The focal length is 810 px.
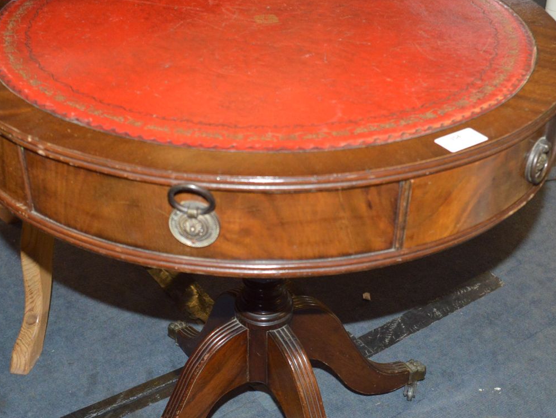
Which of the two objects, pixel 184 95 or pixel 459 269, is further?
pixel 459 269

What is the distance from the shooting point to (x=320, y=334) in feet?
5.46

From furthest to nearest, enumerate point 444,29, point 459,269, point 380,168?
point 459,269, point 444,29, point 380,168

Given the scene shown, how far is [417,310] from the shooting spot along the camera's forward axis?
2065 mm

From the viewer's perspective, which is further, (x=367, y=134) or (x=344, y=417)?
(x=344, y=417)

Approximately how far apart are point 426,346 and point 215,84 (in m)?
1.06

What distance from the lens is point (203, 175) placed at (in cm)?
95

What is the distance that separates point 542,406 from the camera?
1.78 m

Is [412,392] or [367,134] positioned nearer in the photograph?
[367,134]

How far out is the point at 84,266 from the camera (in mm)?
2203

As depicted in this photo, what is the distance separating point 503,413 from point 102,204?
1126mm

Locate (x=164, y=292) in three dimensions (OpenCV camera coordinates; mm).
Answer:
(-295, 219, 2118)

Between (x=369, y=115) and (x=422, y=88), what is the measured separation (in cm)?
12

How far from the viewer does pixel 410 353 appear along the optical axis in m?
1.93

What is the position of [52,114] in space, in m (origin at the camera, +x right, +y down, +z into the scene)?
(-0.29, -0.12, 1.07)

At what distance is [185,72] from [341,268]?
14.4 inches

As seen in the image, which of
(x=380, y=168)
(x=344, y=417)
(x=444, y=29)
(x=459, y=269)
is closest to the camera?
(x=380, y=168)

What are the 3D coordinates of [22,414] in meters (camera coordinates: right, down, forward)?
(-0.55, 0.44, 1.75)

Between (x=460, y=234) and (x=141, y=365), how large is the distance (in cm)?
102

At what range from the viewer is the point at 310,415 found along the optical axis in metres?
1.45

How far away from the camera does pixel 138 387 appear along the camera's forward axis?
1.82m

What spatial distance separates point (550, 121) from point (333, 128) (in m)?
0.36

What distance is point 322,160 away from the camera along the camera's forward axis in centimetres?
98
